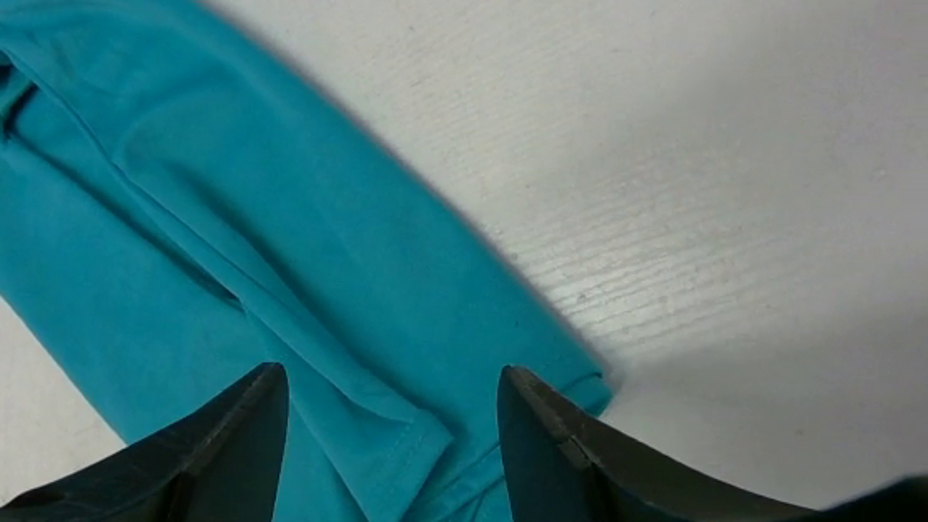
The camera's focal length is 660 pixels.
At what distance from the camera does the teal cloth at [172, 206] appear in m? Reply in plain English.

0.310 m, roughly.

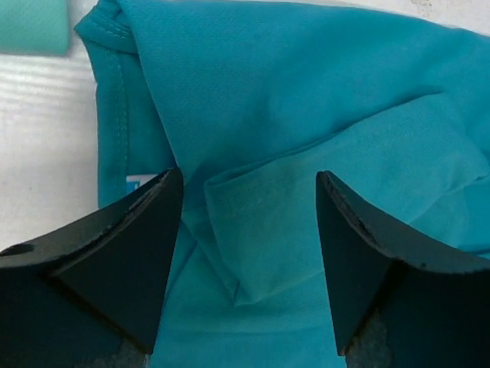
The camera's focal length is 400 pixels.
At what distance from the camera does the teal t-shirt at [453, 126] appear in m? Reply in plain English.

0.214 m, roughly.

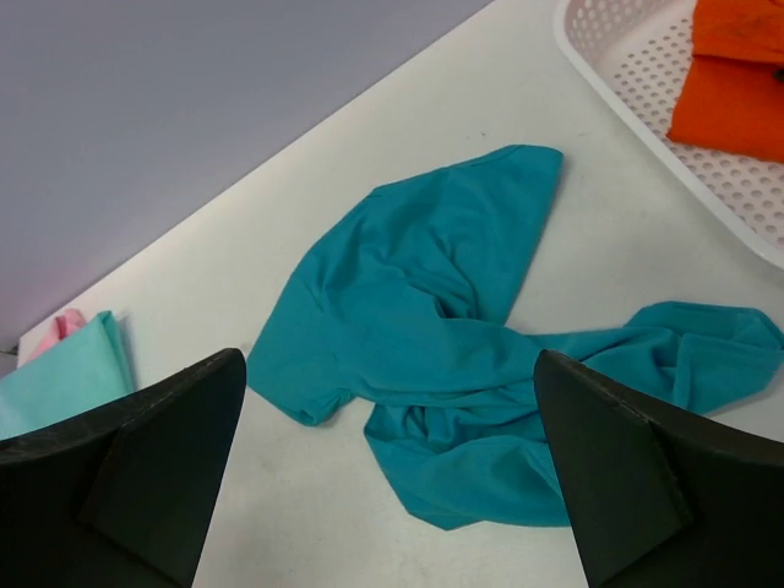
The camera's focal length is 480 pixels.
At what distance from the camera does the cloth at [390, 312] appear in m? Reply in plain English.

0.456 m, roughly.

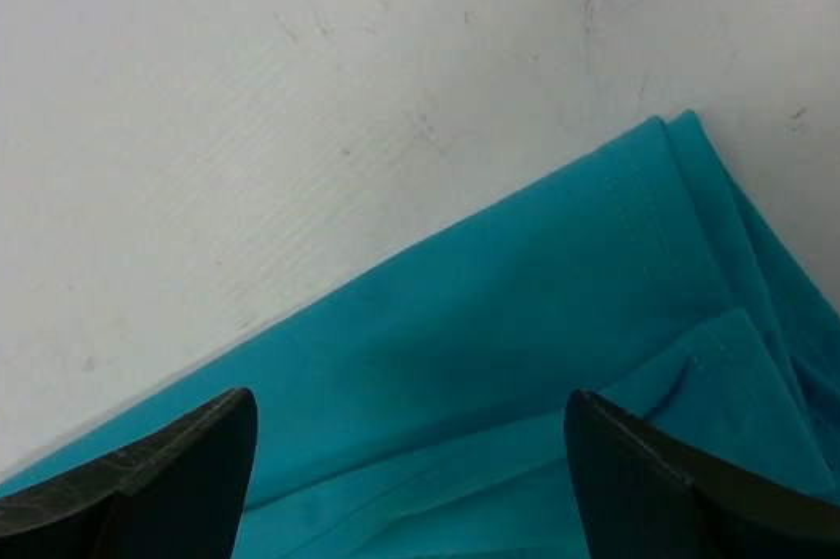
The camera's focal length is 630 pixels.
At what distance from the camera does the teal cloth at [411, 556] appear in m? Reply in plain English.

0.194 m, roughly.

